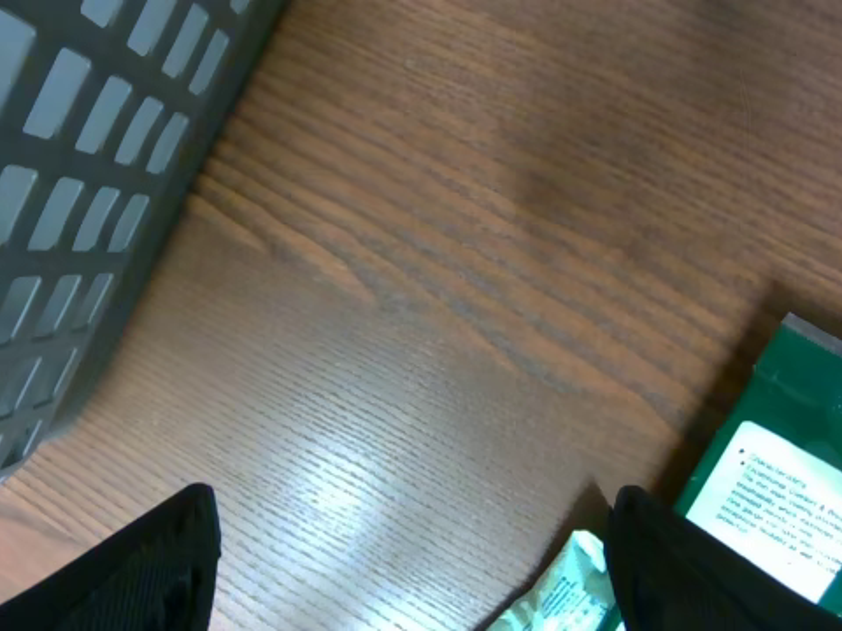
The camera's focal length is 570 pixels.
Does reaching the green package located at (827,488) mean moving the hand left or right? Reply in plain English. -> Relative to the end effector, the green package located at (827,488) falls on the right.
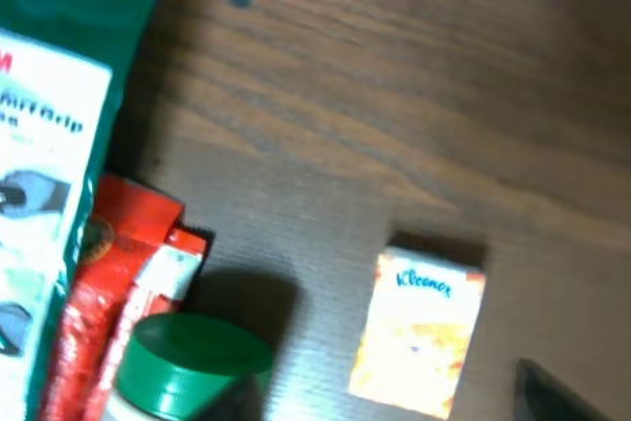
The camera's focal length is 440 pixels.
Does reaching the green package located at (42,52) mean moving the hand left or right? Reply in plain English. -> Relative to the end effector, the green package located at (42,52) falls on the left.
